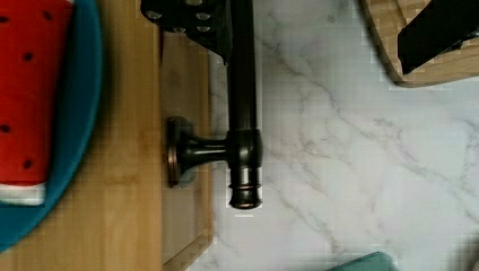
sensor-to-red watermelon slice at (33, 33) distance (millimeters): 185
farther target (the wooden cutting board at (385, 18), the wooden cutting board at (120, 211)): wooden cutting board at (385, 18)
